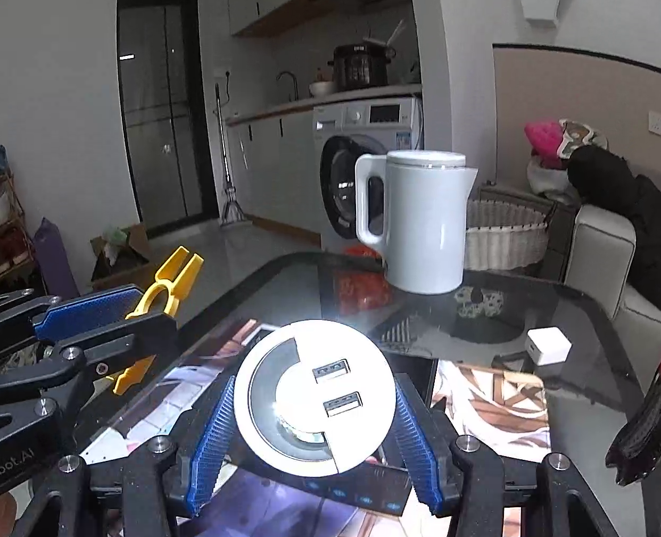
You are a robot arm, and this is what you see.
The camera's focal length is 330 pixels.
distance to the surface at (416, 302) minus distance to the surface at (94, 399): 19 centimetres.
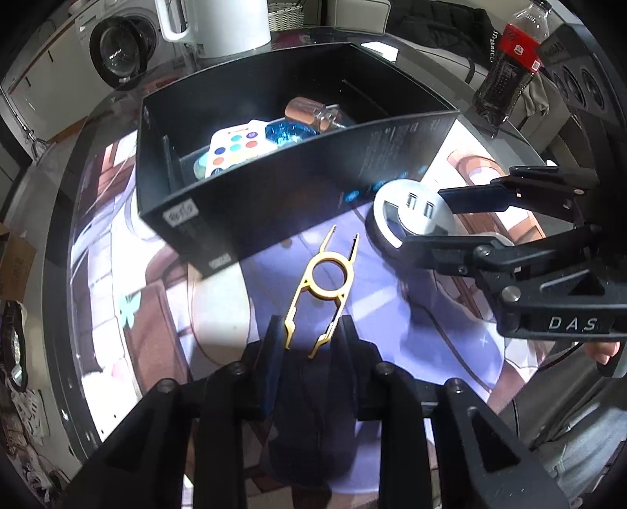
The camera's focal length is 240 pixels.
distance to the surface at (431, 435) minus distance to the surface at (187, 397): 4 centimetres.
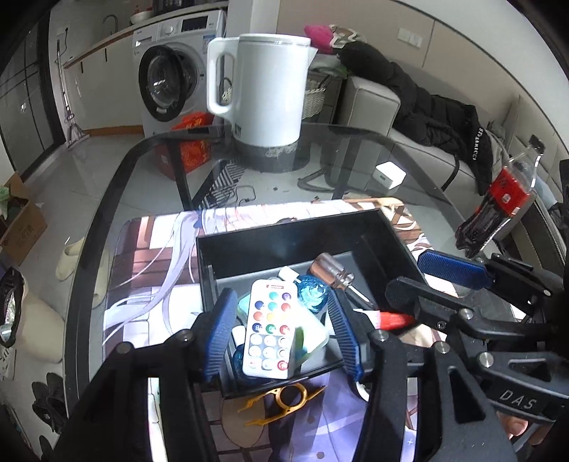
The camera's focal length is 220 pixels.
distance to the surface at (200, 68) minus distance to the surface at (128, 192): 54 centimetres.
